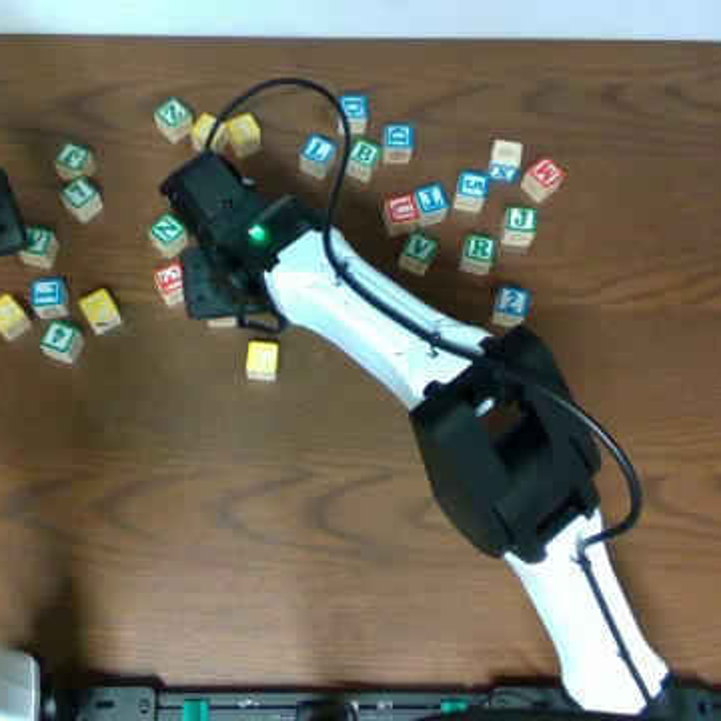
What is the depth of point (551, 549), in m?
0.58
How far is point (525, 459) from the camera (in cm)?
56.5
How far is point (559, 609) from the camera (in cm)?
61.4
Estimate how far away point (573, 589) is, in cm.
60.5
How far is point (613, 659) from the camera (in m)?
0.64
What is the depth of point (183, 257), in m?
0.84
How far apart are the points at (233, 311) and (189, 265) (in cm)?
5.9
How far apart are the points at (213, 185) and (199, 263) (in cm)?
13.1
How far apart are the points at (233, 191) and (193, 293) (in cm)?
14.1
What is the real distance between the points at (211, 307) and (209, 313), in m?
0.006
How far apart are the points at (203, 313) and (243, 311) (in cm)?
3.8
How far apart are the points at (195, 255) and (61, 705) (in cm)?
40.1
